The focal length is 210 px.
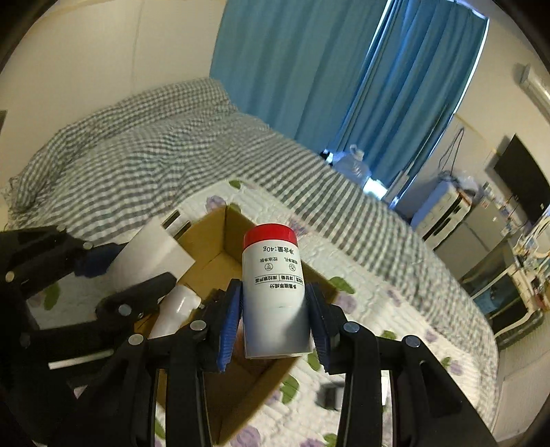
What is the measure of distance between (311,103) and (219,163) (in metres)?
1.248

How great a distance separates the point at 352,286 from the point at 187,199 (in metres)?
0.333

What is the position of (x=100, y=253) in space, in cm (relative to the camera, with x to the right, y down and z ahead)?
(-11.6, 1.5, 10.5)

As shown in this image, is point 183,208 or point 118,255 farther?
point 183,208

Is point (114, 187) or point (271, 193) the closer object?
point (114, 187)

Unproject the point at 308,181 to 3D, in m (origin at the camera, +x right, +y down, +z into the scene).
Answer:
(0.076, -0.114, 0.473)

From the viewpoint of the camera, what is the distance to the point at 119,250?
11.8cm

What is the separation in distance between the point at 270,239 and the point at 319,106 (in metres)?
1.686

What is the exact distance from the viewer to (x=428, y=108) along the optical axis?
4.219 feet

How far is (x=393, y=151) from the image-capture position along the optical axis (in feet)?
5.695

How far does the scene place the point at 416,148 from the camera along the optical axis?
155.9cm

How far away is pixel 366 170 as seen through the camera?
142.2 centimetres

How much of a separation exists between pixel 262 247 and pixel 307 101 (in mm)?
1534

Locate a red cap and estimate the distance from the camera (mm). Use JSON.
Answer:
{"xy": [270, 233], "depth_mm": 123}

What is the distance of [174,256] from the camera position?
0.131 meters

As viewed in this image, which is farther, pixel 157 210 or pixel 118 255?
pixel 157 210

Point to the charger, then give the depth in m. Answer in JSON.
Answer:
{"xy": [155, 253], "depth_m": 0.123}

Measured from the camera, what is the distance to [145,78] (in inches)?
19.13

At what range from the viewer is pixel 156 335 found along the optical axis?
0.698 ft
